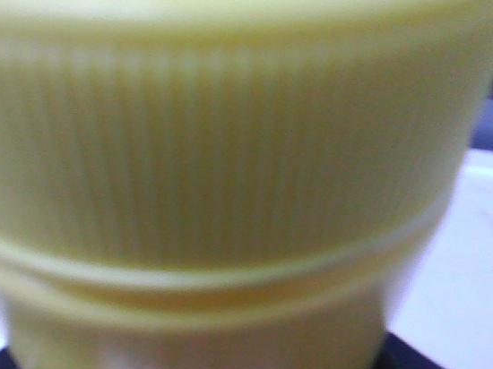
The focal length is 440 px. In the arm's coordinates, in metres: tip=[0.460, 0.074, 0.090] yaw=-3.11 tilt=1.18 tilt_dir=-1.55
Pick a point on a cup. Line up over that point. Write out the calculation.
Cup: pixel (194, 193)
Where the gripper would land: (214, 325)
Offset right in the picture ≈ -0.005 m
Offset up in the picture ≈ 0.015 m
Picture right, in the arm's axes = (cos(yaw), sin(yaw)) = (cos(-3.11), sin(-3.11)) = (-1.000, -0.032)
Picture up, in the arm's axes = (-sin(yaw), cos(yaw)) = (0.032, -1.000)
Move = offset right * picture right + offset up * picture up = -0.005 * (-1.000, -0.032) + 0.015 * (0.032, -1.000) = (0.005, -0.015) m
New position = tip + move = (0.460, 0.074) + (0.005, -0.015) = (0.465, 0.059) m
Distance to move = sqrt(0.005^2 + (-0.015)^2) = 0.016 m
Already lined up (within 0.02 m)? 0.016 < 0.02, so yes
